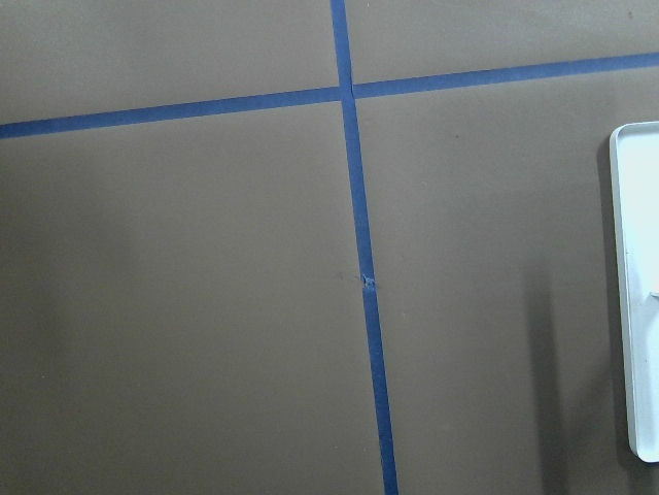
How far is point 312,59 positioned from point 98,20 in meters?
0.150

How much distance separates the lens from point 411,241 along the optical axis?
0.339 metres

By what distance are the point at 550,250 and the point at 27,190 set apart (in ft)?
1.215

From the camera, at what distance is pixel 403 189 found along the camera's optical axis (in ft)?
1.108

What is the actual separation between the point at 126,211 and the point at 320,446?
0.216 m

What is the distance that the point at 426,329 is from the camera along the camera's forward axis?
0.342 metres

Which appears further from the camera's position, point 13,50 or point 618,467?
point 618,467

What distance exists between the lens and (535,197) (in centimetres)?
34.0

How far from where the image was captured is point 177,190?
33.5 centimetres

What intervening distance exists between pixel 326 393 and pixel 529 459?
0.156 m

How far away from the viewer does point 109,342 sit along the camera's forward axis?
0.339 m

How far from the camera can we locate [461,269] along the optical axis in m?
0.341

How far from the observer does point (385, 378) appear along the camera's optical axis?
0.344 meters

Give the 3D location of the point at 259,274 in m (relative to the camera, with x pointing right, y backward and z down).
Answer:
(-0.049, -0.339, 0.017)

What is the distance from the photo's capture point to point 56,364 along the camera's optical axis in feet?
1.110

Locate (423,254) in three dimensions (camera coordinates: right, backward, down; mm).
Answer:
(67, -340, 3)

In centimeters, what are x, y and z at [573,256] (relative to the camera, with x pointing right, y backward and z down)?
(17.4, -34.2, 0.4)

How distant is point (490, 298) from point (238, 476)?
8.73 inches

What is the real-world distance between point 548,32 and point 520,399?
0.856 ft
